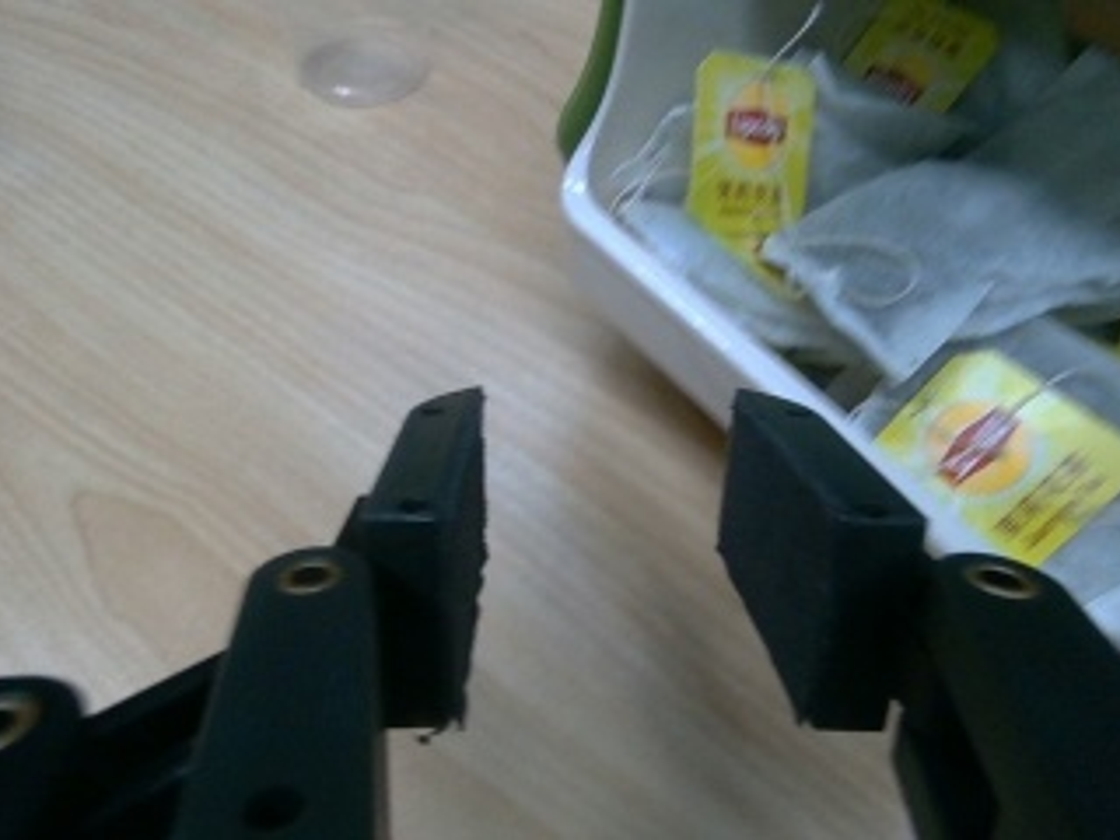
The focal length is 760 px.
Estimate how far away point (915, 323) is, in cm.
12.7
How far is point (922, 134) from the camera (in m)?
0.147
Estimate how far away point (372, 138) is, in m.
0.260
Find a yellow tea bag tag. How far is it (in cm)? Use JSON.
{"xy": [999, 442], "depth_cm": 12.4}
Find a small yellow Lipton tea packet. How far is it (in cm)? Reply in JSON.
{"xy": [757, 92], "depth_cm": 14.9}
